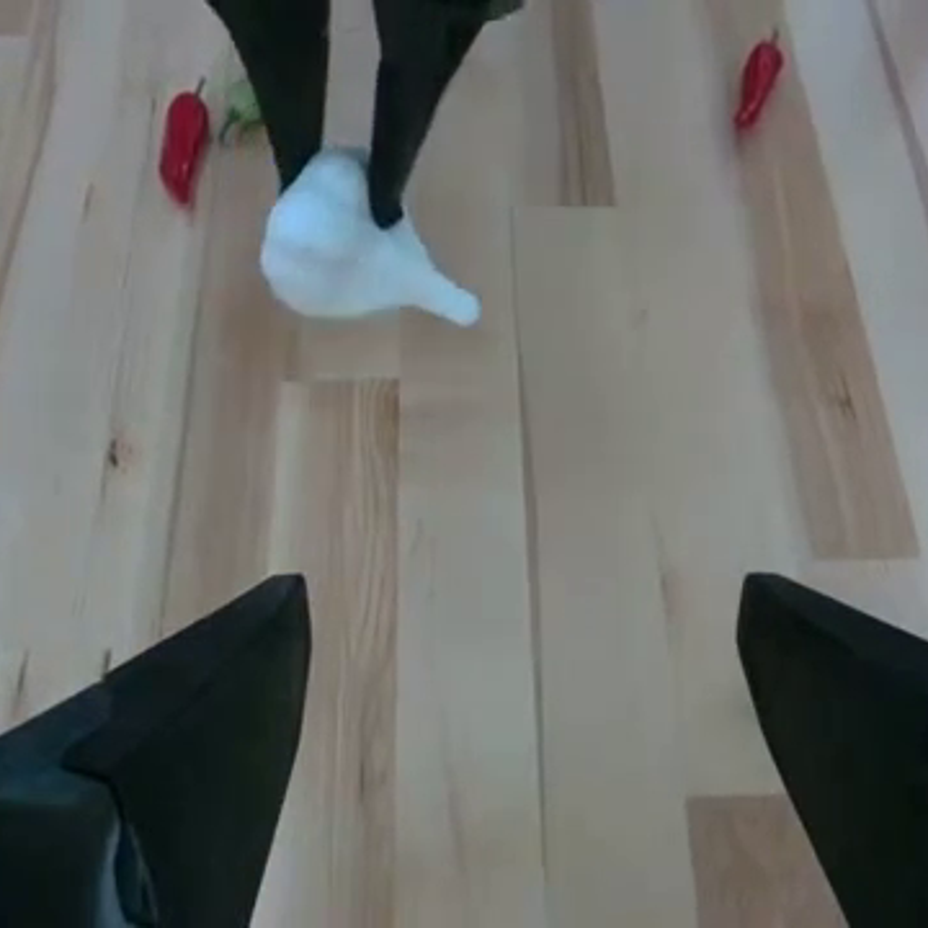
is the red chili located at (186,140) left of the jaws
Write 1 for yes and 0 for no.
1
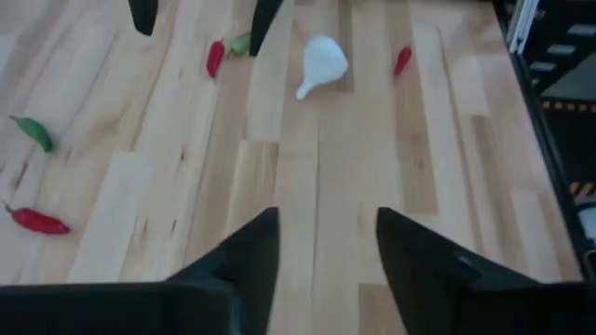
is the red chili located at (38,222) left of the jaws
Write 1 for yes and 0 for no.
1
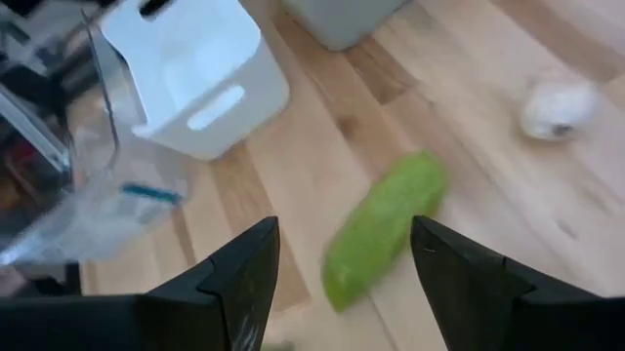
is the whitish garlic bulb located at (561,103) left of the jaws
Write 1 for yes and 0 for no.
0
